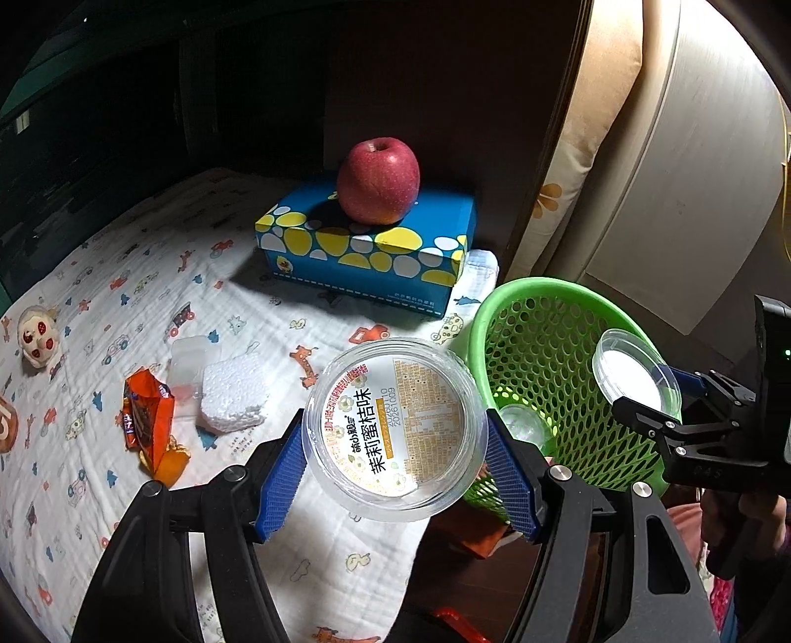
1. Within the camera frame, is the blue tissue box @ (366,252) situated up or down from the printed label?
up
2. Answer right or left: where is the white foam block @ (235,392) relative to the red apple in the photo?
left
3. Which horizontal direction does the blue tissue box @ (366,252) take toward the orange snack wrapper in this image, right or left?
left
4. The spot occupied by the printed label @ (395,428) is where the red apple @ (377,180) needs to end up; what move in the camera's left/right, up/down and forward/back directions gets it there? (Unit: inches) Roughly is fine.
right 1in, down 7in, back 5in
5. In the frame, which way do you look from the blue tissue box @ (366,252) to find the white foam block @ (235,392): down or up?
down
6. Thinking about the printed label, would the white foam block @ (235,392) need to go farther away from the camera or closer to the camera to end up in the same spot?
closer
